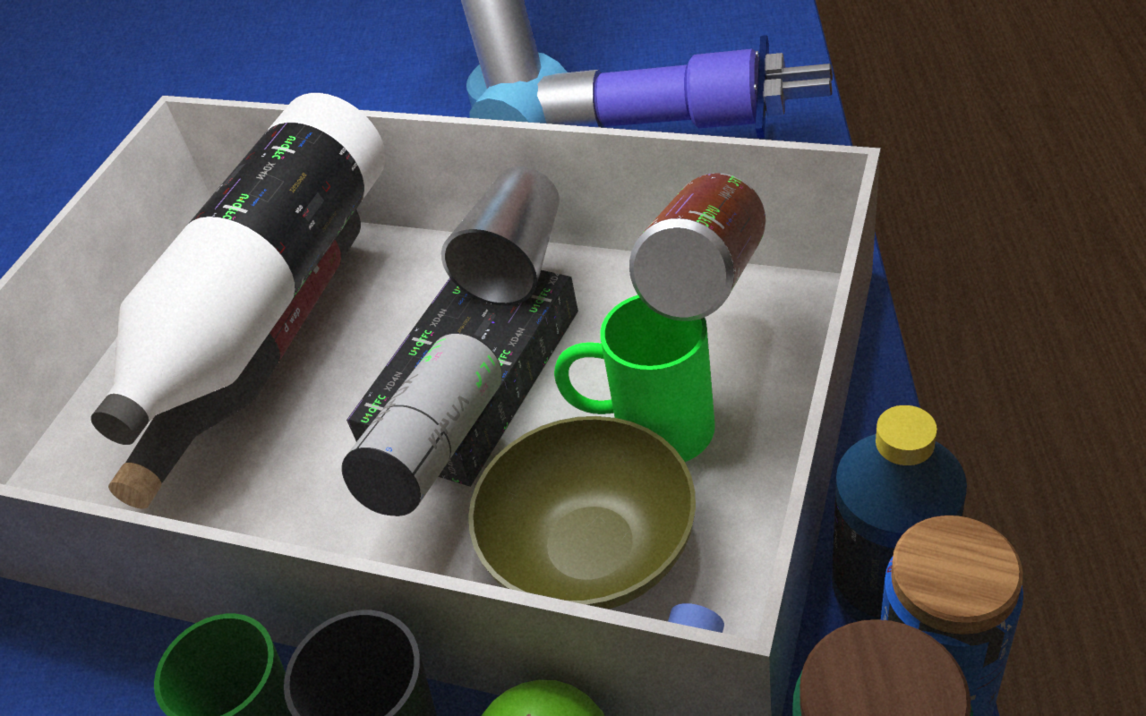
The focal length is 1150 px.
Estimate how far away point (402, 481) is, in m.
0.683
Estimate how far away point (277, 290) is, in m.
0.787
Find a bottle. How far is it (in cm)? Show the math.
Location: (239, 262)
Endpoints: (182, 231), (280, 314)
Apparent size = √((280 - 182)² + (314 - 231)²) = 128 px
Real size ≈ 8.5 cm
Distance = focal length · real size / apparent size = 1150 · 8.5 / 128 = 76.4 cm
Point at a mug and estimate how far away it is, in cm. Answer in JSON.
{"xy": [650, 389], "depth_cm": 73.3}
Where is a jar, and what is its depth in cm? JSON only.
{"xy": [959, 596], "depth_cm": 54.9}
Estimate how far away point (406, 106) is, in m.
1.139
